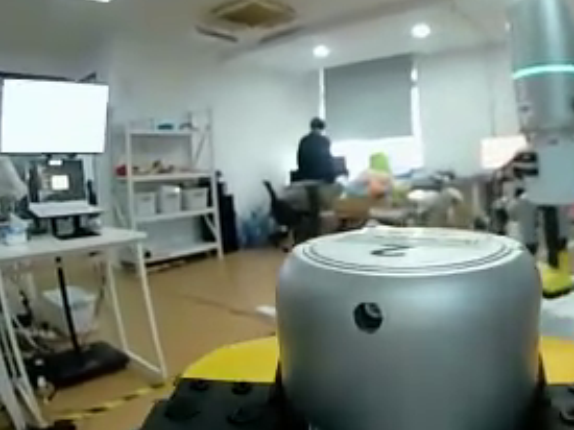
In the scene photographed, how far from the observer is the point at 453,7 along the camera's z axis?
12.424 ft

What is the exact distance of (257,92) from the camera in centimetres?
596.7

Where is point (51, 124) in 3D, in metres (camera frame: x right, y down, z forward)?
(-1.244, -0.394, 2.015)

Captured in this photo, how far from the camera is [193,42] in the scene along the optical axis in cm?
524.8

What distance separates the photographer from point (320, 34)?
4712mm

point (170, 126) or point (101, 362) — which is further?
point (170, 126)

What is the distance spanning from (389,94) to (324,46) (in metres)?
1.069

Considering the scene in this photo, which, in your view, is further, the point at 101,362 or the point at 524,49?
the point at 101,362

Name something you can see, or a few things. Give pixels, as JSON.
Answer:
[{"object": "probe", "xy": [410, 426]}]

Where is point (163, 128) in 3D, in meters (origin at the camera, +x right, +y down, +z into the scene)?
(-1.450, -0.926, 4.903)

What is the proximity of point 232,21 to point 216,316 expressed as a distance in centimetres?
307.0

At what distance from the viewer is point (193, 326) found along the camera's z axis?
2.944 meters

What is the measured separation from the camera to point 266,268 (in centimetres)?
458.3

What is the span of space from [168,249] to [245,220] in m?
1.277

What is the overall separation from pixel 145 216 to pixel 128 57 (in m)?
1.832

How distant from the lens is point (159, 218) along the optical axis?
4704mm

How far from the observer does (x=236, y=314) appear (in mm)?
3154

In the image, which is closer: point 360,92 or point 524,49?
point 524,49
